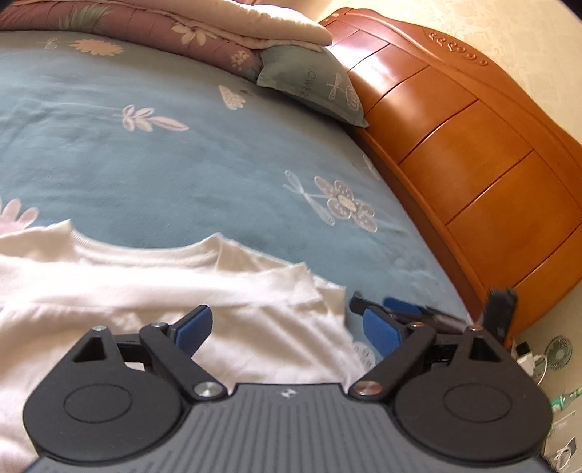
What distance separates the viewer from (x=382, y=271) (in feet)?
1.462

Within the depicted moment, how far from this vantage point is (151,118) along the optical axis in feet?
1.147

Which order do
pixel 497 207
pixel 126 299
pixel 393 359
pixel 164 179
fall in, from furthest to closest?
pixel 497 207 → pixel 164 179 → pixel 126 299 → pixel 393 359

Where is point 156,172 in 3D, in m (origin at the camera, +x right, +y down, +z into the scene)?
(-0.160, -0.089, 0.294)

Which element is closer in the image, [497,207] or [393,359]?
[393,359]

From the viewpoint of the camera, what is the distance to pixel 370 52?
0.946 meters

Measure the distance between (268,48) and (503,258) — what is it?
0.951 meters

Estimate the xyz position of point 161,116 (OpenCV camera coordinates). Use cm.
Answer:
(-20.5, -20.9, 36.8)

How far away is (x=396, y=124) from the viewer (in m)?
0.817

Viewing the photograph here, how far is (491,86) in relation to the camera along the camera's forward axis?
1.982 feet

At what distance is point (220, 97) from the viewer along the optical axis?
21.02 inches

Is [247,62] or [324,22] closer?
[247,62]

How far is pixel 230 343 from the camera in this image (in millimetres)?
204

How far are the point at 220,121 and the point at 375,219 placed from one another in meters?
0.380

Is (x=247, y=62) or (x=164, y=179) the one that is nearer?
(x=164, y=179)

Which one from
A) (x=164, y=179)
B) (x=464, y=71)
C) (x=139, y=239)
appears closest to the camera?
(x=139, y=239)

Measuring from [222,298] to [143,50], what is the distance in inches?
28.17

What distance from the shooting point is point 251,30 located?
660 mm

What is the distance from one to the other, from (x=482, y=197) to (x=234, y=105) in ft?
2.245

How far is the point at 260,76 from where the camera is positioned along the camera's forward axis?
2.234ft

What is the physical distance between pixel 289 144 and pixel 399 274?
35.7 centimetres

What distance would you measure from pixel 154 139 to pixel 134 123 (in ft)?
0.166

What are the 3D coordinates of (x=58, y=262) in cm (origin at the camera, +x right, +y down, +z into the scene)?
(-18.0, 1.3, 15.5)
